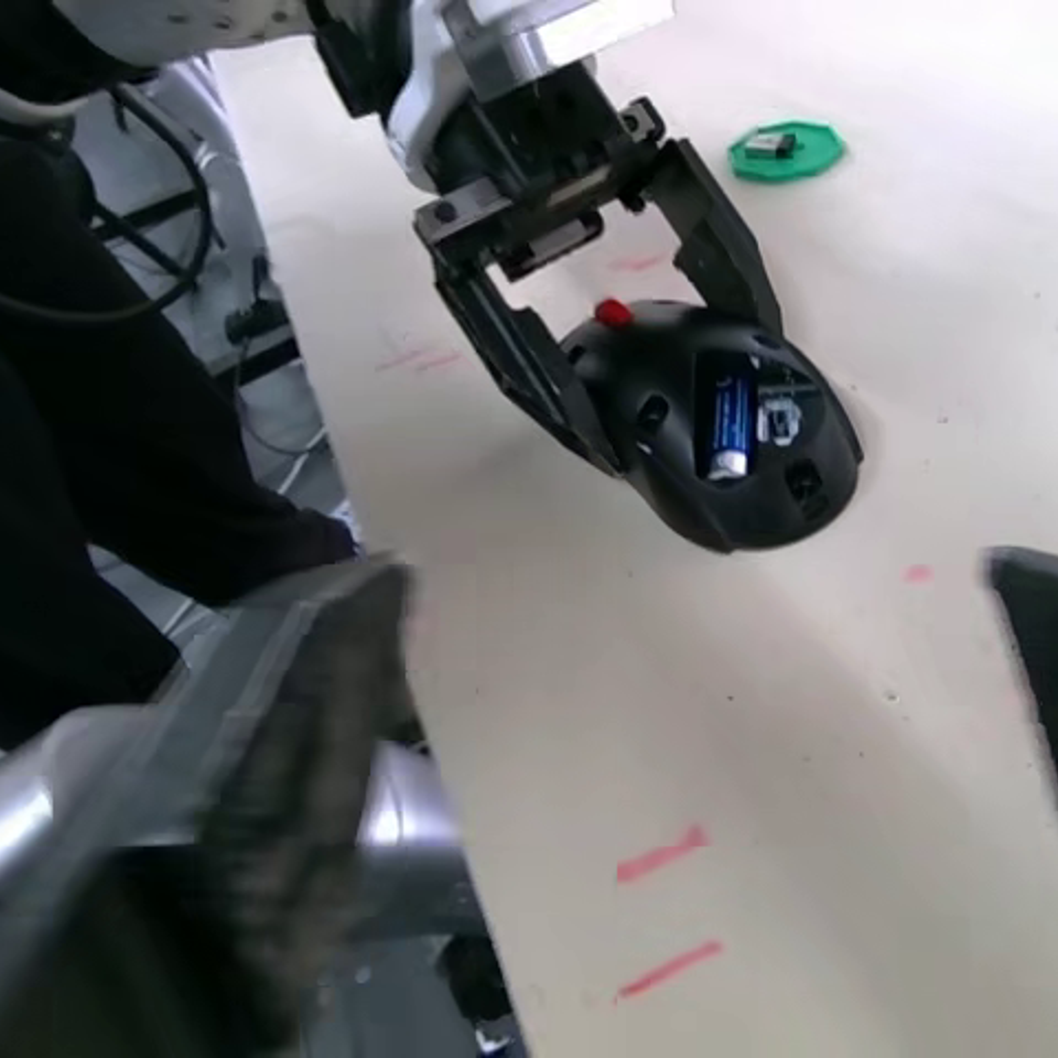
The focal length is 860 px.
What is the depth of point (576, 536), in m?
0.24
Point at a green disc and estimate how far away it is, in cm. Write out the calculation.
Location: (765, 155)
Edges: (730, 152), (845, 152)
Apparent size = 845 - 730 = 115 px
Real size ~ 4.9 cm
Depth = focal length * real size / apparent size = 860 * 4.9 / 115 = 36.6 cm
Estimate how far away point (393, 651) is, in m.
0.10
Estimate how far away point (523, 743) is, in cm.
19.8
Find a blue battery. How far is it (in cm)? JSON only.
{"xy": [732, 441], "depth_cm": 22.1}
